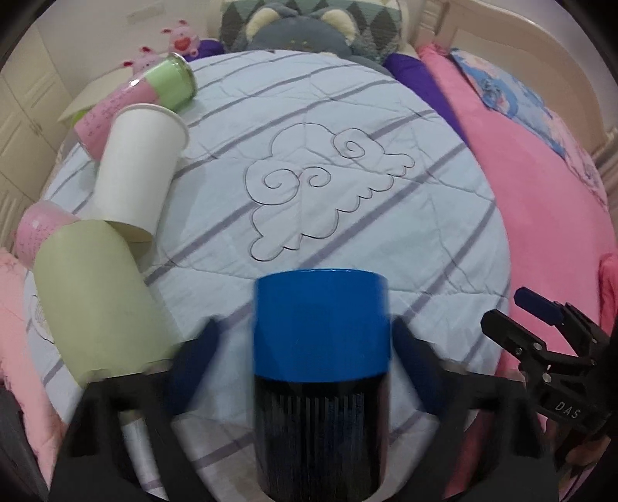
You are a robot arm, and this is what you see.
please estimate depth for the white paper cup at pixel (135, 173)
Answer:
0.118 m
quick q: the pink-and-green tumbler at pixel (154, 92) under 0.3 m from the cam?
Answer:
Yes
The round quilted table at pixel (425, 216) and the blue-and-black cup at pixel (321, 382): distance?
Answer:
0.150 m
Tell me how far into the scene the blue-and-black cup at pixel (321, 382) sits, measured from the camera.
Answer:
0.076 m
